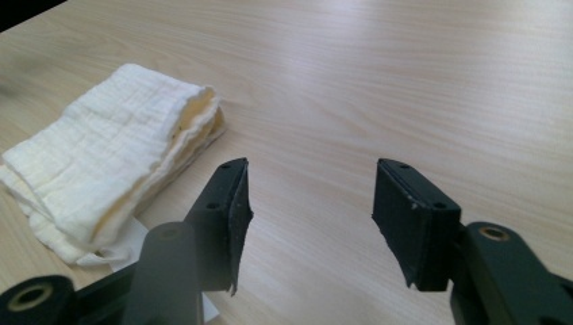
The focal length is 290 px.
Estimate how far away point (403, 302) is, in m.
0.141
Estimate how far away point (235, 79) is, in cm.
28.5
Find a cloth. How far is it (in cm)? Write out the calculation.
Position in the image: (84, 174)
Edge pixels: (33, 229), (215, 94)
Size in pixels = √((215 - 33)² + (229 - 94)²) = 227 px
True size ≈ 15.7 cm
Distance = focal length · true size / size in pixels = 290 · 15.7 / 227 = 20.1 cm
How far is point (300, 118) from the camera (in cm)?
23.6
